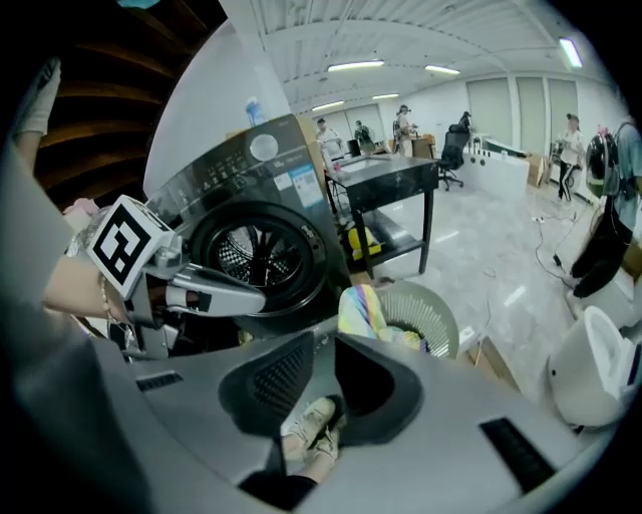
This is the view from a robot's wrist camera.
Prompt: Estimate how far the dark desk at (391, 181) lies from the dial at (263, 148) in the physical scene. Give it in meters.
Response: Roughly 0.547 m.

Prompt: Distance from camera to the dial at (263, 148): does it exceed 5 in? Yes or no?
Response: Yes.

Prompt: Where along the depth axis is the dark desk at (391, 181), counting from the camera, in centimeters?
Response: Maybe 59.9 cm.

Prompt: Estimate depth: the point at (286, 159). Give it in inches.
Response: It's about 13.1 in away.

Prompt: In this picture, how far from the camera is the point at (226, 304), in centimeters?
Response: 12.9 cm from the camera.

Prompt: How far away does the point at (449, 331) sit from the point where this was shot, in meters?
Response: 0.341 m.

